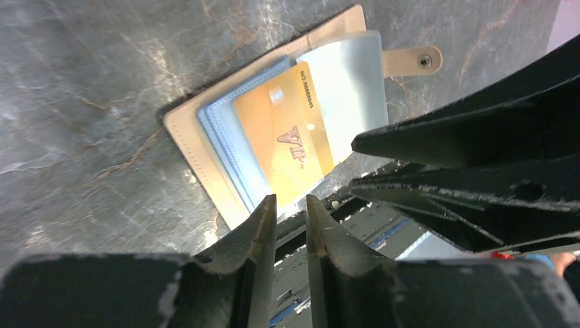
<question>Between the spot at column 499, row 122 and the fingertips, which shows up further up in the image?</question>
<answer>the spot at column 499, row 122</answer>
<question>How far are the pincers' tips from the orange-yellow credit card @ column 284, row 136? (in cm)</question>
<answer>5.3 centimeters</answer>
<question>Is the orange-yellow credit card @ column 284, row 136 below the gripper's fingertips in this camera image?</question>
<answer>no</answer>
